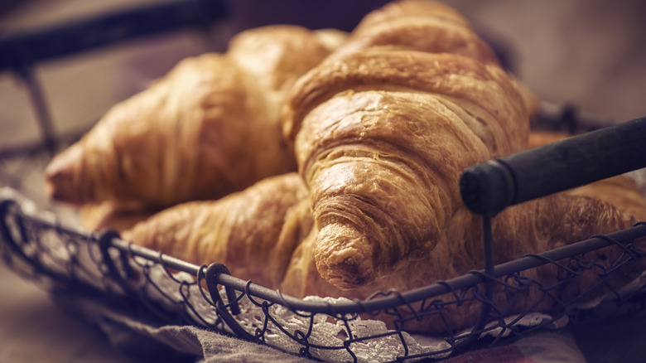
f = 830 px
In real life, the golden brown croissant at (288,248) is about 5.5 in long.
